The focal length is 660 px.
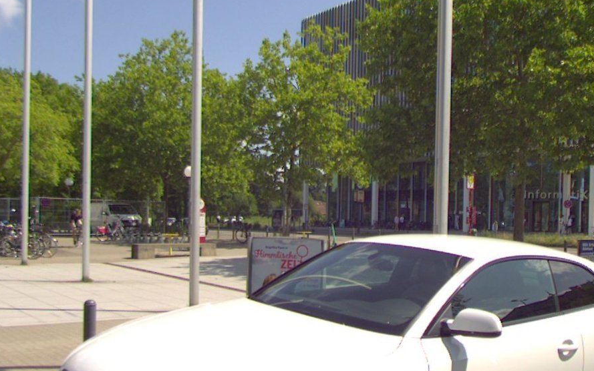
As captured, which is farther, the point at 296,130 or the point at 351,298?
the point at 296,130

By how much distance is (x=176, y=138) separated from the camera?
1484 inches

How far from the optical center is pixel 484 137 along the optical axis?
20757 mm

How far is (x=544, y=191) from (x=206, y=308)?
70327 millimetres

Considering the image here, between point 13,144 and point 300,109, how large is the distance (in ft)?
37.7

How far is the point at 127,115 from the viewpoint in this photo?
39332 mm

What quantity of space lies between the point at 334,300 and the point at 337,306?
0.25 feet

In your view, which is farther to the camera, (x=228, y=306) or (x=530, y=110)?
(x=530, y=110)

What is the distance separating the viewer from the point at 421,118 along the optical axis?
74.7 ft

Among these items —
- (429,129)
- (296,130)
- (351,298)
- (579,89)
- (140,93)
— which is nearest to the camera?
(351,298)

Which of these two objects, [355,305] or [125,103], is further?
[125,103]

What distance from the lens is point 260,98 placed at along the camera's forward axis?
29.7 meters

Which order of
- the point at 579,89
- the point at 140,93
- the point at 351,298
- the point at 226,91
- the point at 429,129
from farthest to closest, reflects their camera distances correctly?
the point at 140,93 → the point at 226,91 → the point at 429,129 → the point at 579,89 → the point at 351,298

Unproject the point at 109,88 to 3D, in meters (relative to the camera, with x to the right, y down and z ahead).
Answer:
(-11.44, -5.66, 41.73)

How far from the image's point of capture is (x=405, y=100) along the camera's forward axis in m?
19.8

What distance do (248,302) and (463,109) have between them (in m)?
18.3

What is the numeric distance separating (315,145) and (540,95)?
1363 cm

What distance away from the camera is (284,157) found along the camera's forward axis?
29.7 meters

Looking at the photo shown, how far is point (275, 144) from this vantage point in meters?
29.4

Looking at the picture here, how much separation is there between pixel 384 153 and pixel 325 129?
44.2ft

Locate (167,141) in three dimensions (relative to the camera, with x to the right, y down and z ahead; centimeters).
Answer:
(-713, -231, 3744)

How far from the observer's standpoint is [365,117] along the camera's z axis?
19494 mm

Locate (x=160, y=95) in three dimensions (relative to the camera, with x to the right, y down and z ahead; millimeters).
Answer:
(-9357, -5962, 46849)
